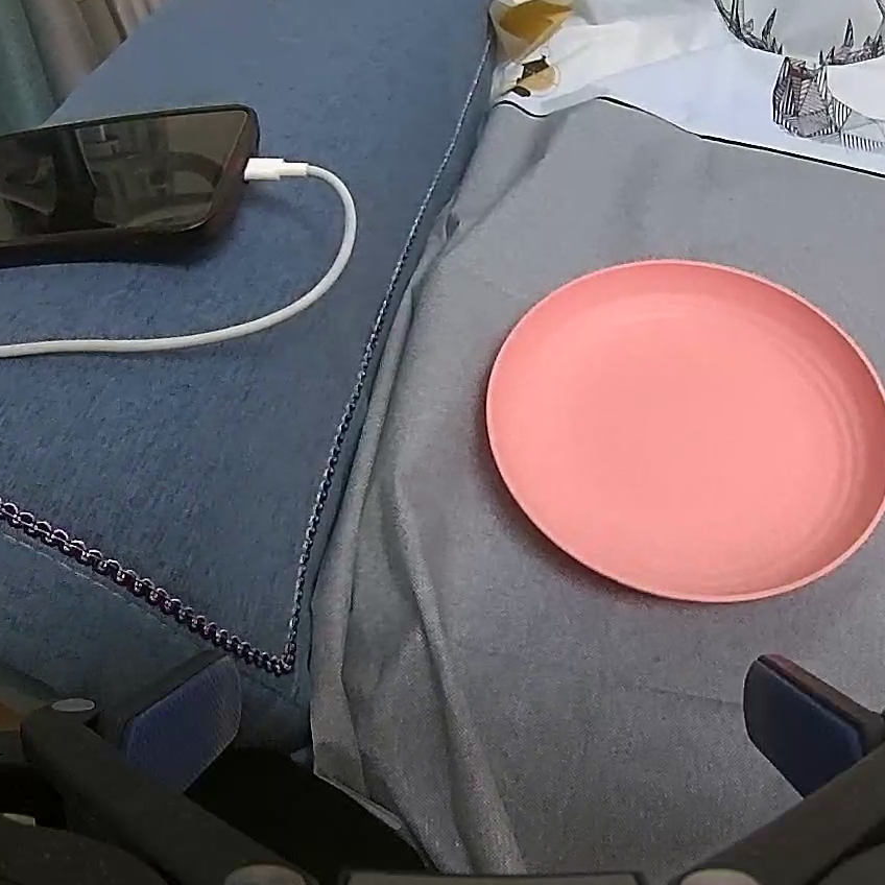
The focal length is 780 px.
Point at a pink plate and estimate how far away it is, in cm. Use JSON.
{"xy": [691, 426], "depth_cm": 37.6}
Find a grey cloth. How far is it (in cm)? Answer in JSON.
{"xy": [621, 693], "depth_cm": 31.2}
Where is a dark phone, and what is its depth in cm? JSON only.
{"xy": [76, 188], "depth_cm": 25.0}
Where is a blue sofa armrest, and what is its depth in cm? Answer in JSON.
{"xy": [185, 401], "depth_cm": 24.2}
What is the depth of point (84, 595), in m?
0.202
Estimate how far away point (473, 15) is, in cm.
48.4
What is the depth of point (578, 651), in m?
0.323
